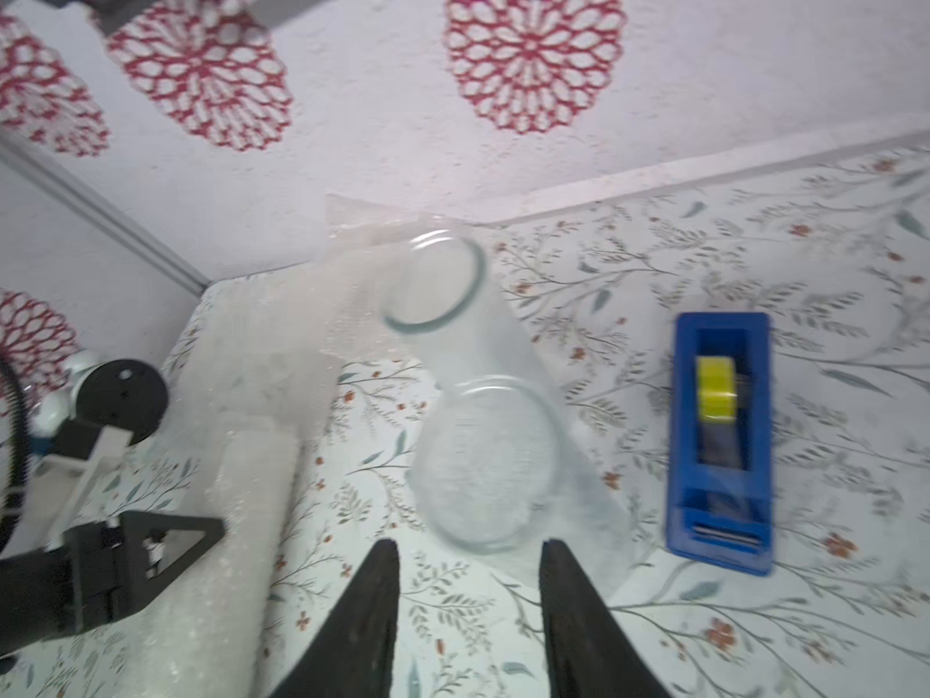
How much do the fingers need to go left or right to get in line with the floral table cover near [878, 248] in inches? Digits only. Use signs: + is right.
+13.2

the move, not forward, that aims the claw at the bubble wrap near [200, 623] in inches? Digits only. Use signs: + is right and up.
-8.7, -9.6

Ignoring left-right and up-down, how far ahead of the fingers along the approach axis is the floral table cover near [878, 248] in inches? Digits only.
10.2

Measured only along the gripper's pointing direction, how far away from the fingertips is the bubble wrap near [200, 623] in inches? Digits only.
4.9

